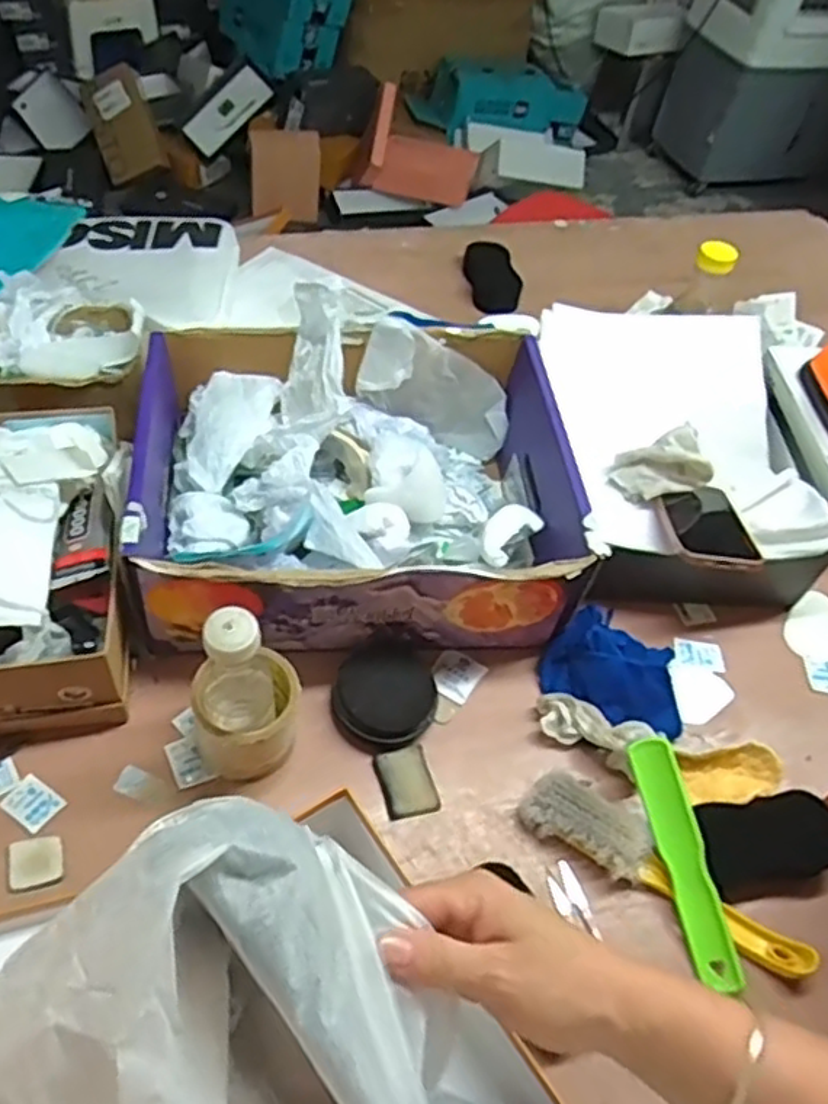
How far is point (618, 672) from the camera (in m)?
0.753
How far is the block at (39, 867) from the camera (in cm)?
66.9
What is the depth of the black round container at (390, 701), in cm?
75.8
